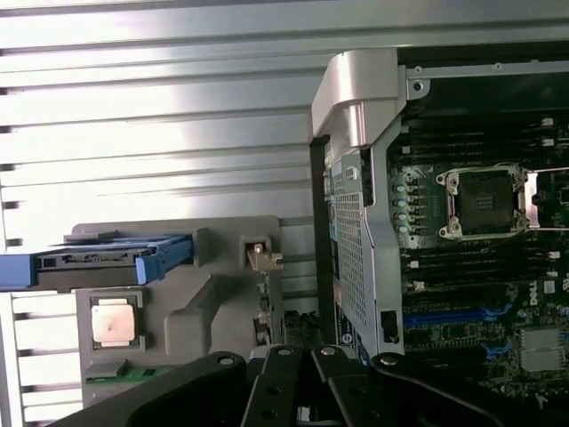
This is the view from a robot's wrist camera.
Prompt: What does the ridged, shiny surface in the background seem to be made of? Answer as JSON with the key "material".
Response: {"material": "metal"}

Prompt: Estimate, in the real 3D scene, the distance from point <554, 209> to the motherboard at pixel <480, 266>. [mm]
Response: roughly 101 mm

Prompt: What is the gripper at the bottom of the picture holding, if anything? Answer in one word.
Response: Nothing

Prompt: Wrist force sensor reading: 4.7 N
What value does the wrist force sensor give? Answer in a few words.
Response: 4.7 N

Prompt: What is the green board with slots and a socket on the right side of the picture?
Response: It is a computer motherboard.

